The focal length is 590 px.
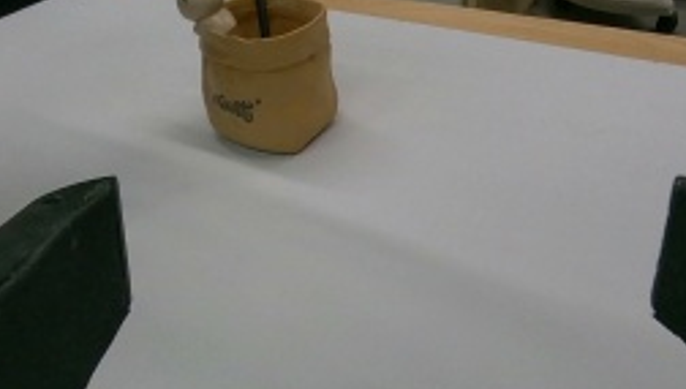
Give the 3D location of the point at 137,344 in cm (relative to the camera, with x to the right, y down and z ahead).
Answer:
(-8.8, 6.4, 25.6)

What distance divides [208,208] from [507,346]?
0.17 meters

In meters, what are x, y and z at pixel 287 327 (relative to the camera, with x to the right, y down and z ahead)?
(-0.024, 0.057, 0.257)

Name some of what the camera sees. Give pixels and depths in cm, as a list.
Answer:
- pot (265, 88): 33.1 cm

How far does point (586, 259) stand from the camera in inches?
10.65

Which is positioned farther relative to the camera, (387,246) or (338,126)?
(338,126)

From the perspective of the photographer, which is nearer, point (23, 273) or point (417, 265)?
point (23, 273)

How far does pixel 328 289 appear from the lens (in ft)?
0.89

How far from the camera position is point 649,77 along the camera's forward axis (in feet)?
1.29

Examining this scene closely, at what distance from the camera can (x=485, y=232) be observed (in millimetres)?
291

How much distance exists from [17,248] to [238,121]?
0.28 metres

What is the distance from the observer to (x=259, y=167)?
1.151ft

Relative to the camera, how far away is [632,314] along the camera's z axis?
0.806 feet

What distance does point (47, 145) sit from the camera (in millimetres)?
394

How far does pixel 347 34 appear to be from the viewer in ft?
1.61

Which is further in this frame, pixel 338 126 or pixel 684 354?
pixel 338 126

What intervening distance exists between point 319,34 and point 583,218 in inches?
6.70

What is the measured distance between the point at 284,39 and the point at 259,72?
0.077 ft
